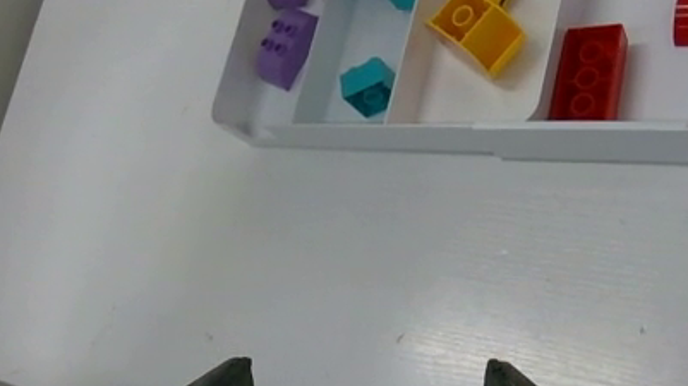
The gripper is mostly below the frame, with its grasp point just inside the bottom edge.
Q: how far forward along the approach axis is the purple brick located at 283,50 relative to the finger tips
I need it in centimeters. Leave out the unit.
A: 38.4
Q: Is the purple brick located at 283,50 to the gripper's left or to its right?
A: left
